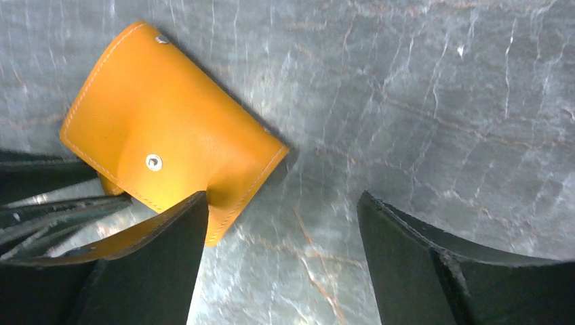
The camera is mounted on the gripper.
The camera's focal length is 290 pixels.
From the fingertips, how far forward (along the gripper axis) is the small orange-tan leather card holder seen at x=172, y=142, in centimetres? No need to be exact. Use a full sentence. Projected onto the approach axis, the distance from the fingertips to the small orange-tan leather card holder seen at x=172, y=142 comes to 2 cm.
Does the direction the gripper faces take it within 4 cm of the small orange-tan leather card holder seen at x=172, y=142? No.
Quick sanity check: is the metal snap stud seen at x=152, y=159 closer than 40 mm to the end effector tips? No.
